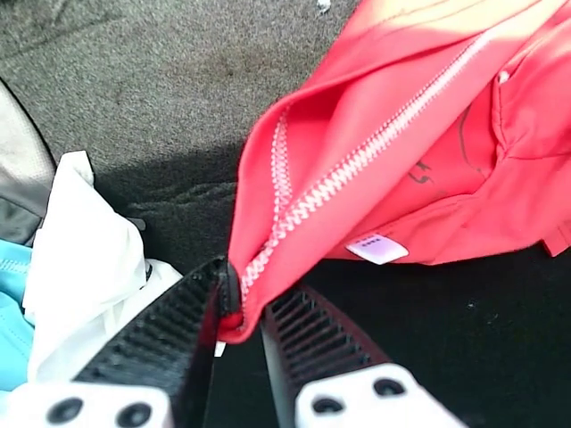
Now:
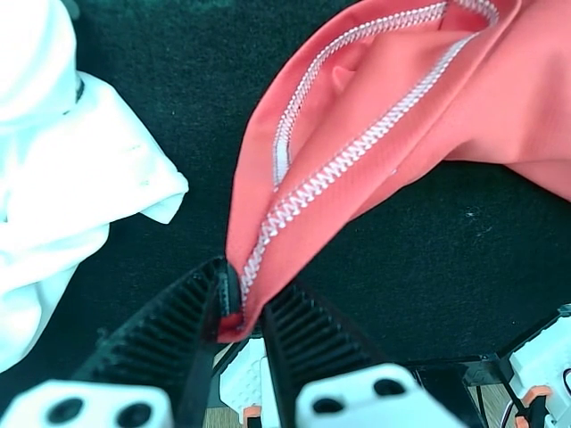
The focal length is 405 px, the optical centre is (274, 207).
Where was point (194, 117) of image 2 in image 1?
hidden
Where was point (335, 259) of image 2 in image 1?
hidden
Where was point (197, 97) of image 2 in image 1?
hidden
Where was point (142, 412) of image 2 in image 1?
on the gripper
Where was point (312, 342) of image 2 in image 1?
on the gripper
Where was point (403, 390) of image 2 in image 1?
on the gripper
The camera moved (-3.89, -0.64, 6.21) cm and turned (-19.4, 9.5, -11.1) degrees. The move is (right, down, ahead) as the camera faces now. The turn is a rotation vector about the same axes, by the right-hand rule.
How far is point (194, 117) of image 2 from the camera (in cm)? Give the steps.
Match in image 1: hidden, so can't triangulate
Depth ~ 18.9 cm
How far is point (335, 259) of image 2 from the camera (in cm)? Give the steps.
Match in image 1: hidden, so can't triangulate
Depth ~ 23.8 cm
